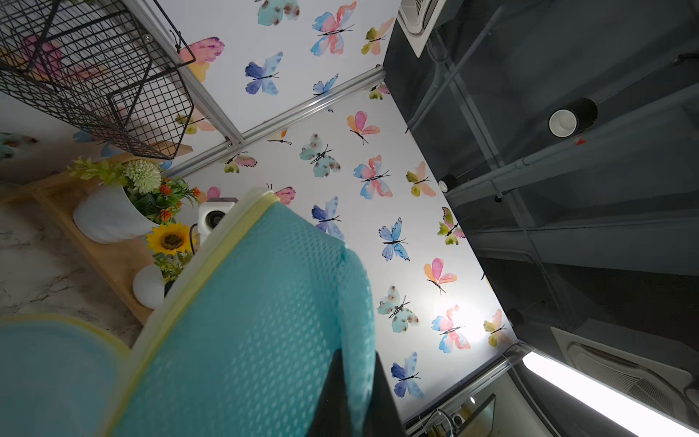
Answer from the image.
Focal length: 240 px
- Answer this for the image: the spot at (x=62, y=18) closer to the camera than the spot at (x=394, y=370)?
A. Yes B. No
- A.
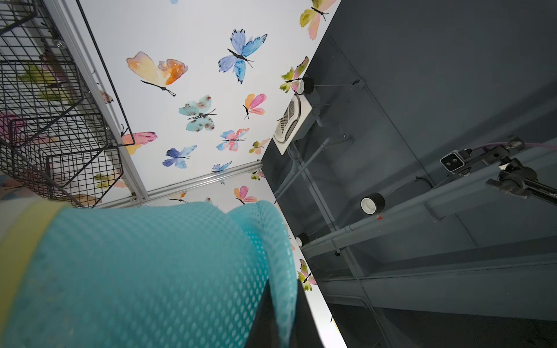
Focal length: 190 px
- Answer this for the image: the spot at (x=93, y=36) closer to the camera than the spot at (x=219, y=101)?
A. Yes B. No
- A.
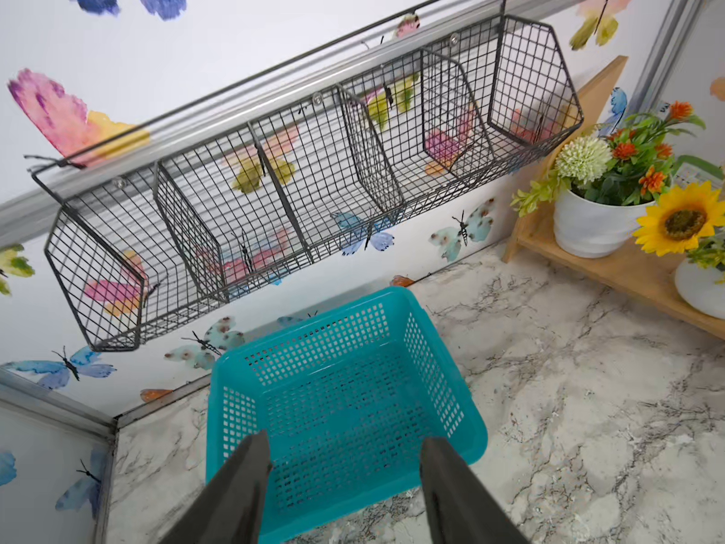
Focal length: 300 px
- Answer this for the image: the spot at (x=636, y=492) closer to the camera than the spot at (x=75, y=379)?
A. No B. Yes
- B.
